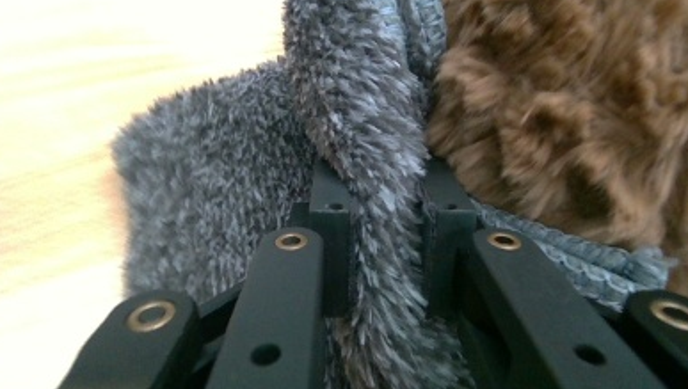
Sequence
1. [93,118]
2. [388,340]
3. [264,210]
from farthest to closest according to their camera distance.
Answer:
[93,118] > [264,210] > [388,340]

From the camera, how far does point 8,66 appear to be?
16.4 cm

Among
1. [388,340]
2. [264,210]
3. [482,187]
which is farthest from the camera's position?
[264,210]

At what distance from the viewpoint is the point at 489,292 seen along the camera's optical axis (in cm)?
6.8

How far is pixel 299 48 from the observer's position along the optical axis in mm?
109

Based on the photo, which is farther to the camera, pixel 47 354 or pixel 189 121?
pixel 189 121

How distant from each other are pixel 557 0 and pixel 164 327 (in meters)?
0.107

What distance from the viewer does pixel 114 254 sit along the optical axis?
0.433ft

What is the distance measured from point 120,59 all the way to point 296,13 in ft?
0.364

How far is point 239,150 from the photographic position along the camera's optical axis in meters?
0.146

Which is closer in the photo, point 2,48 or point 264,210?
point 264,210

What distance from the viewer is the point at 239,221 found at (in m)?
0.132

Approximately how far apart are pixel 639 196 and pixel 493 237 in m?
0.042

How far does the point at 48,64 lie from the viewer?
16.8cm

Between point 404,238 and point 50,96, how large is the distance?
163 mm

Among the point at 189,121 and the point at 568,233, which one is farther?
the point at 189,121

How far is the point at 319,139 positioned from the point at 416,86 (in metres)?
0.030

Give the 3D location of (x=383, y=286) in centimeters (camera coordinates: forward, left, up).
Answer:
(8.6, -0.9, -2.0)

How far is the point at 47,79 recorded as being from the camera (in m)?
0.165

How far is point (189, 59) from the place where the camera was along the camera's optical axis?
0.183 m

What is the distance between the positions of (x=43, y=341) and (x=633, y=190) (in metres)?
0.176

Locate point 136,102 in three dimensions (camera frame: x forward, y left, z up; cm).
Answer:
(16.8, 9.0, 4.0)

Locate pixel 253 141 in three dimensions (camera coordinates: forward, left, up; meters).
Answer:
(0.148, 0.034, 0.020)
